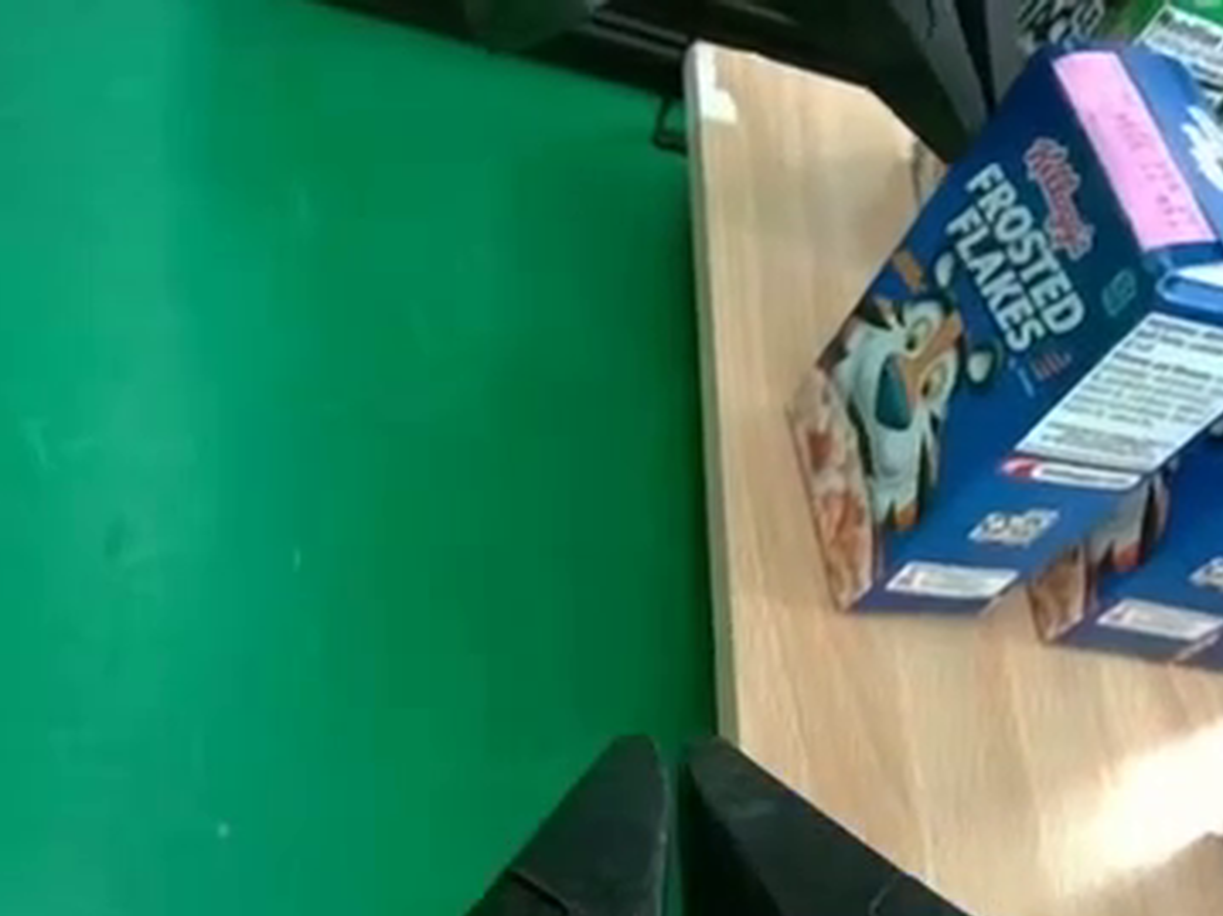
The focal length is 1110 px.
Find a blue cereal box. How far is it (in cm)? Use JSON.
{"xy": [1081, 308], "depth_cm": 21.3}
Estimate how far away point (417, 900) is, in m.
0.267
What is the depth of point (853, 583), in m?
0.286
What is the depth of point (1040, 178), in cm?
22.6
